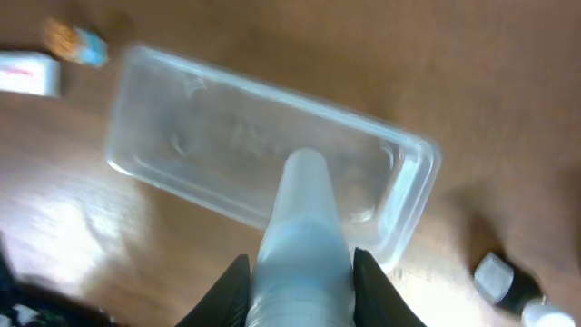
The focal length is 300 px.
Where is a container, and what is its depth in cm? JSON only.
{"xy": [211, 127], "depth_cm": 39.3}
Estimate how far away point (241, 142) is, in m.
0.388
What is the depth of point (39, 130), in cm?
43.8
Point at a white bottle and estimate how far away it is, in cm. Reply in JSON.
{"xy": [303, 295], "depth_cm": 7.3}
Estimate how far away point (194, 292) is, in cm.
43.0
